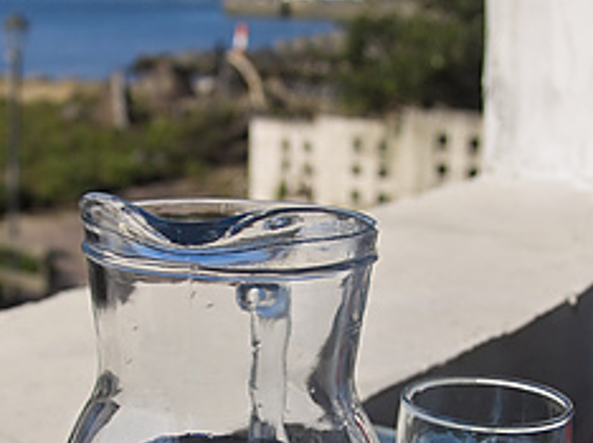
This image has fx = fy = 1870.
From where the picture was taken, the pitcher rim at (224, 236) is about 24 in away.
